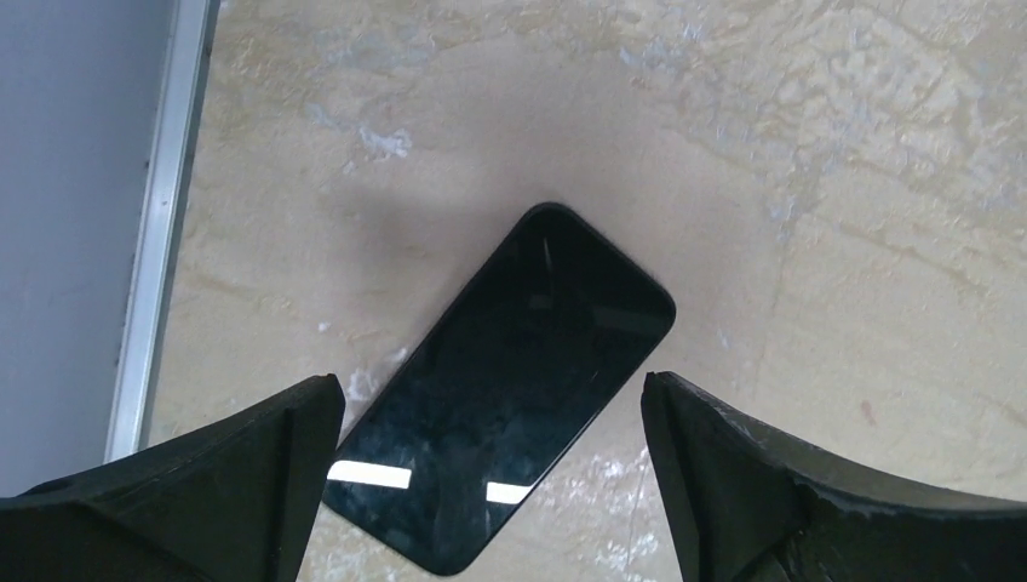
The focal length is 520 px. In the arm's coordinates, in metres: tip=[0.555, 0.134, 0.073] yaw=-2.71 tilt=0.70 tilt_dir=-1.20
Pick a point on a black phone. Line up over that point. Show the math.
Black phone: pixel (550, 327)
Going straight down, the gripper lands at: (493, 343)
Offset right in the image ≈ 0.022 m
Offset up in the image ≈ 0.007 m
Image right, in the arm's axes = (cos(yaw), sin(yaw)) = (cos(-2.71), sin(-2.71)) = (-0.908, -0.418)
Image up, in the arm's axes = (-sin(yaw), cos(yaw)) = (0.418, -0.908)
Move = offset right × image right + offset up × image up = 0.022 × (-0.908, -0.418) + 0.007 × (0.418, -0.908) = (-0.017, -0.016) m
New position = tip + move = (0.555, 0.134) + (-0.017, -0.016) = (0.538, 0.118) m
Length of the move = √((-0.017)² + (-0.016)²) = 0.023 m
Lined up already (within 0.02 m)? 0.023 ≥ 0.02, so no
